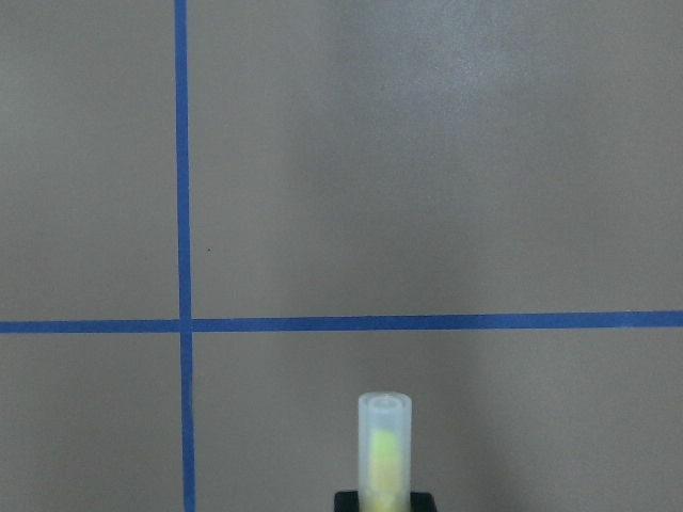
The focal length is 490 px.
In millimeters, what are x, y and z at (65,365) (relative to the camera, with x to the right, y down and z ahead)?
(-224, 90, 399)

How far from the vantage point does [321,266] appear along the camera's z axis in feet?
1.17

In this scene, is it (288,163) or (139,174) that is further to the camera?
(139,174)

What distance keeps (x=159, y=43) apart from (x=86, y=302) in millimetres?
213

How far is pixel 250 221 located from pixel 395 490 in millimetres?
252

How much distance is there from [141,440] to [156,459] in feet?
0.06

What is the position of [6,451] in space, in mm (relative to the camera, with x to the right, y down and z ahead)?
(-281, 166, 410)

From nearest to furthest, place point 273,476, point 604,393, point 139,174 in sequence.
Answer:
1. point 604,393
2. point 273,476
3. point 139,174

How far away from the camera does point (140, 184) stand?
38.6 centimetres

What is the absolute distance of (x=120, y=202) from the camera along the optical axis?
1.278 feet

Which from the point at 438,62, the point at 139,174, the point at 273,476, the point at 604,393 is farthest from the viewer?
the point at 139,174

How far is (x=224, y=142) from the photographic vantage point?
0.37m

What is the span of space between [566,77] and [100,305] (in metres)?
0.38

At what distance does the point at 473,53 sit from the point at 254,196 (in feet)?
0.60

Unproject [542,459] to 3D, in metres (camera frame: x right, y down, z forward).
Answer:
(0.133, 0.135, 0.324)

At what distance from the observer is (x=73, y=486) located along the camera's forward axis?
396 mm

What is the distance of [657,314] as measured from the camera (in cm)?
31.0

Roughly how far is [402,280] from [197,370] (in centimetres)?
17.1

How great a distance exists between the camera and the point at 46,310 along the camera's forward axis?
40.3cm

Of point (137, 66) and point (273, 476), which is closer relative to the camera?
point (273, 476)

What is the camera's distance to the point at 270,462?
36.3cm

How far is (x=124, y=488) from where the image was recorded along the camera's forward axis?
387 millimetres

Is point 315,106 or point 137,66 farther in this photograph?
point 137,66
